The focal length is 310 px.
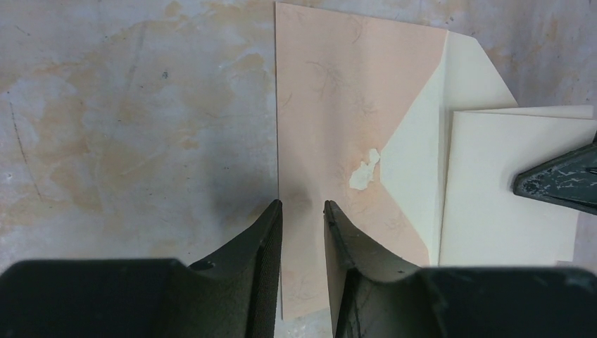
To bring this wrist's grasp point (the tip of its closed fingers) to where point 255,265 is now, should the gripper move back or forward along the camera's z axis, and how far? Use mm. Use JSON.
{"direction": "back", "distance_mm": 71}

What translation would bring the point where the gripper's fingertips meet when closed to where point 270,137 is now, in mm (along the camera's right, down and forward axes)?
(-16, -34, -3)

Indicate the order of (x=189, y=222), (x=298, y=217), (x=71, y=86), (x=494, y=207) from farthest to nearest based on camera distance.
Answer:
(x=494, y=207), (x=298, y=217), (x=189, y=222), (x=71, y=86)

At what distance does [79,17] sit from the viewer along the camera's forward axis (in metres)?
0.108

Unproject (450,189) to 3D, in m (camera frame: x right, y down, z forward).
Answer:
(0.099, 0.014, 0.204)

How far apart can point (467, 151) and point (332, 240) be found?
0.422ft

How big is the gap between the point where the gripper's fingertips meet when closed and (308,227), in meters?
0.018

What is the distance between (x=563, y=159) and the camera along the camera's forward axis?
0.553 ft

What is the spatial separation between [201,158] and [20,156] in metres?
0.062

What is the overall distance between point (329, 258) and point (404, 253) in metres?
0.090

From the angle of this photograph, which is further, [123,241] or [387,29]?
[387,29]

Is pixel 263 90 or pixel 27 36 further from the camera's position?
pixel 263 90

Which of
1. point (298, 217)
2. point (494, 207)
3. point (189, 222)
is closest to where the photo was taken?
point (189, 222)

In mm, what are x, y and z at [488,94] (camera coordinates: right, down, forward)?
(127, -52, 207)

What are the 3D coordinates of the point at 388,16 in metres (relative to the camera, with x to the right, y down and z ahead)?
(0.047, -0.084, 0.166)

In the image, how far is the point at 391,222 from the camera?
18.9cm

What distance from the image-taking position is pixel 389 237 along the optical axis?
0.190 metres

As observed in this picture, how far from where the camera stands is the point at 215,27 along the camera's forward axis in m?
0.128

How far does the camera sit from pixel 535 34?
22.5 centimetres

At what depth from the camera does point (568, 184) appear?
0.170 metres

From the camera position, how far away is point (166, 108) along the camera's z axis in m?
0.125

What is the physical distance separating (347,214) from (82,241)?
125 millimetres

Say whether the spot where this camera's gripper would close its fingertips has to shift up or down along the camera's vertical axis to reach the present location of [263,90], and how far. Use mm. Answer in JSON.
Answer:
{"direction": "up", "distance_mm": 56}

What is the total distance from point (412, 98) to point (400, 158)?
36 millimetres

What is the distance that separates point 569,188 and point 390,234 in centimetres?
10.3

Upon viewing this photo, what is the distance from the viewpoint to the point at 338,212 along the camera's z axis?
0.134 m
